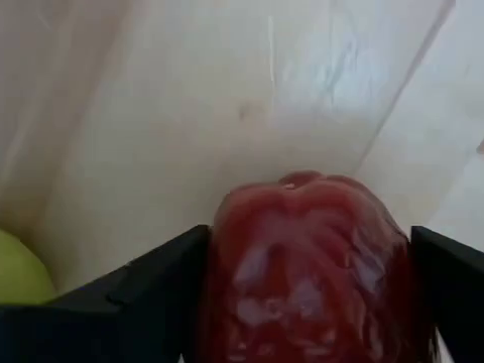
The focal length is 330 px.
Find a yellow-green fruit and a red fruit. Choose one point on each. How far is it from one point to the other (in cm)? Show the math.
Yellow-green fruit: at (1, 272), depth ~ 9.5 cm
Red fruit: at (313, 296), depth ~ 7.2 cm
Difference in the image plane ~ 8.9 cm
Depth difference = 9.5 - 7.2 = 2.3 cm
Distance = sqrt(difference in the image plane**2 + depth difference**2) = sqrt(8.9**2 + 2.3**2) = 9.2 cm
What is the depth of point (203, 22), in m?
0.104
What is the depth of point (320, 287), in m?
0.073
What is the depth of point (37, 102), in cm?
10.4
